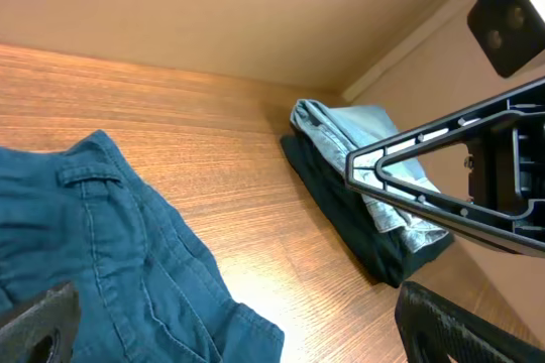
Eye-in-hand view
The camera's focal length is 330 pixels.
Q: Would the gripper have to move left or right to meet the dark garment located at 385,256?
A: Right
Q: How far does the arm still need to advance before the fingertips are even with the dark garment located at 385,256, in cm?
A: 26.0 centimeters
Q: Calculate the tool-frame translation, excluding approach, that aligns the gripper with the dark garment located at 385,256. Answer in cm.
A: 18.3 centimeters right and 19.5 centimeters down
